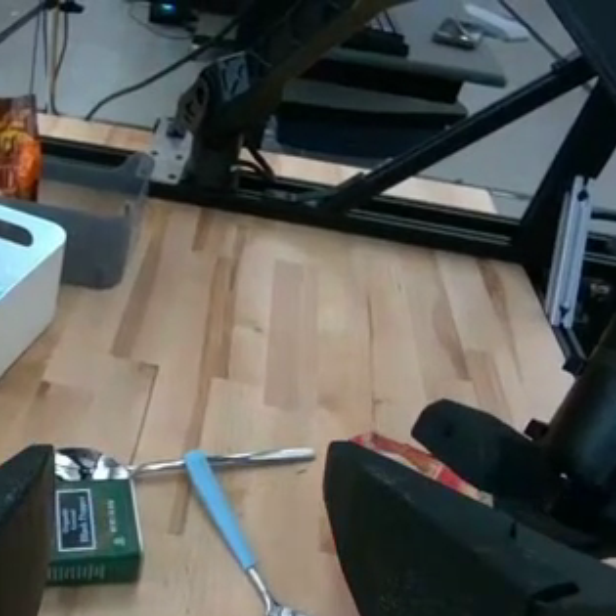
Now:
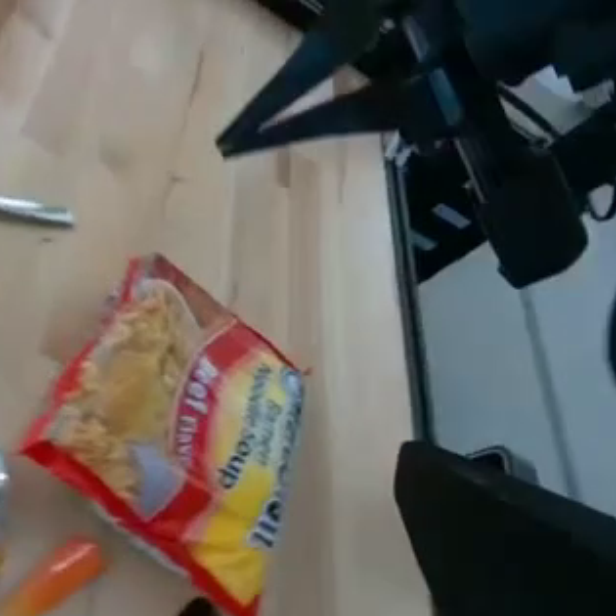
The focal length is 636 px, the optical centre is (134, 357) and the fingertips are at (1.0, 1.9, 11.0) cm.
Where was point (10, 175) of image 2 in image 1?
[265, 434]
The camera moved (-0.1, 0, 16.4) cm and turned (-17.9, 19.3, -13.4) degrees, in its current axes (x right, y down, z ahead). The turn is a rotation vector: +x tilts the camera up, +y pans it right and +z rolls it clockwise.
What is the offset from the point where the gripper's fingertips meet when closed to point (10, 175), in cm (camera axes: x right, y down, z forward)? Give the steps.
In image 1: (265, 434)
Lens distortion: small
Without the rotation = (265, 434) rotated by (17.9, -19.3, 13.4) degrees = (51, 237)
Shift in y = 237 - 175 = 62 px
Pixels from centre = 237 - 357 = -120 px
Depth = (focal length · move down - pixels from centre · move ahead) / shift = (636 · 0 - (-120) · 16.4) / 62 = (0 - (-1968)) / 62 = 1968 / 62 = 31.7 cm
Right of the camera = (x - centre x) · depth / focal length = (10 - 134) · 31.7 / 636 = -6.2 cm
Down from the camera = (y - centre y) · depth / focal length = (175 - 357) · 31.7 / 636 = -9.1 cm
Offset = (right, down, depth) - fingertips = (-6.2, -9.1, 31.7) - (1.0, 1.9, 11.0) = (-7.2, -11.0, 20.7) cm
Between the fingers? no
